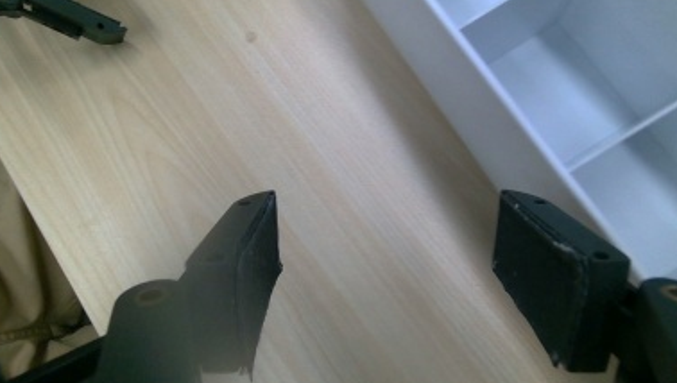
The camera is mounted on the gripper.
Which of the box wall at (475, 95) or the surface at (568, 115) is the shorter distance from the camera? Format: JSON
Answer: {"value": "box wall at (475, 95)"}
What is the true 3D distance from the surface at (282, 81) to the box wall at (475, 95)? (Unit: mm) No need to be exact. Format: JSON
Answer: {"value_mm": 112}
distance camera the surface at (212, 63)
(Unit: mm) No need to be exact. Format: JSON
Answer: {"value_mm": 211}
